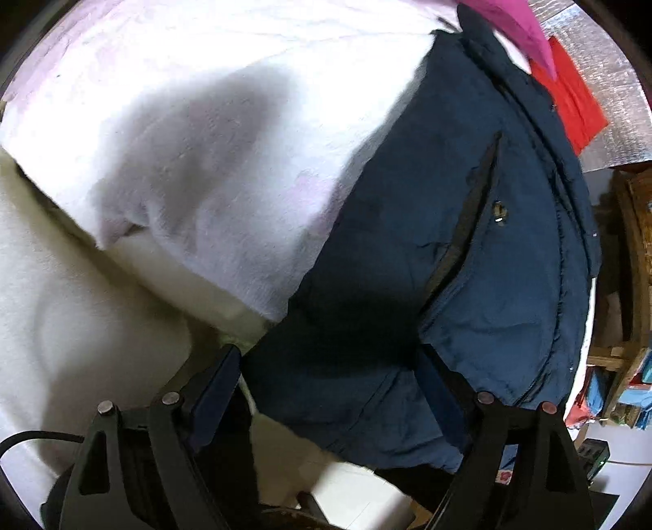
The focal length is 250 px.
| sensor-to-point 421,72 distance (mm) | 131 |
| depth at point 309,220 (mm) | 102 |
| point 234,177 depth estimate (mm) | 96 |
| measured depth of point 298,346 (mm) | 98 |
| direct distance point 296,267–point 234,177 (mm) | 47 |
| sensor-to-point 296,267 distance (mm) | 102 |
